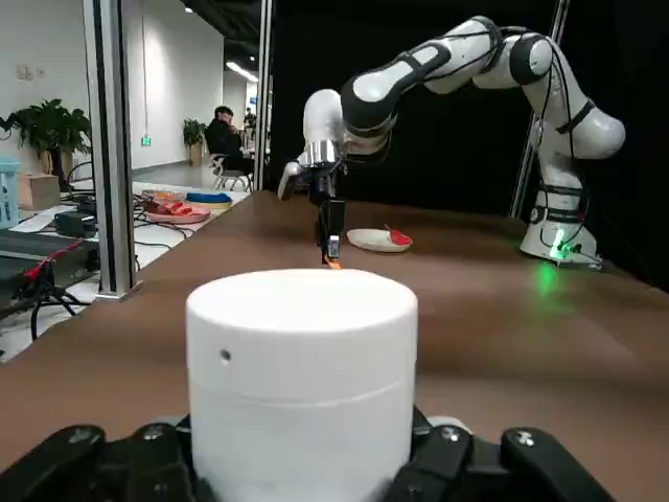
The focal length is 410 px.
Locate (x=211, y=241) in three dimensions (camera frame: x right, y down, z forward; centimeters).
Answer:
(-31.4, -4.0, 102.1)

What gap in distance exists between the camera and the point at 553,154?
1.103 m

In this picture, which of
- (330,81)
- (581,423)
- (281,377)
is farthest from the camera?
(330,81)

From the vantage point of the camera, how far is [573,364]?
0.594 metres

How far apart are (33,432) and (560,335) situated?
73.1 cm

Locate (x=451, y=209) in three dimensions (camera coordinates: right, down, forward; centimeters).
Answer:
(51.4, -21.1, 181.8)

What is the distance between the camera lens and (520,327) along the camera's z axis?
2.297ft

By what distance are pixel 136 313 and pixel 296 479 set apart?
612mm

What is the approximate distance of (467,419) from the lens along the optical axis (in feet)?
1.483

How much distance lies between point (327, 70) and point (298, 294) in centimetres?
176.1

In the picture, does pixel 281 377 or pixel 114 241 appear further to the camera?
pixel 114 241

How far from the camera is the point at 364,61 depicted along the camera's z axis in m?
1.674

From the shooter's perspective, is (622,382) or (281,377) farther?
(622,382)

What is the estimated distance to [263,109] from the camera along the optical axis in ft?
5.664

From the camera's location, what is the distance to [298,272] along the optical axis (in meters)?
0.129

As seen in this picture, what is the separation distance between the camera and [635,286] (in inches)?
38.99

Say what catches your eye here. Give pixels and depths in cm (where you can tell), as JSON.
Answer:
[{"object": "oil pot", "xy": [303, 365], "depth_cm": 8.0}, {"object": "plant", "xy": [54, 132]}, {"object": "person", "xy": [223, 136]}]

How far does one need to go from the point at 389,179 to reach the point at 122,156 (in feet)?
4.348
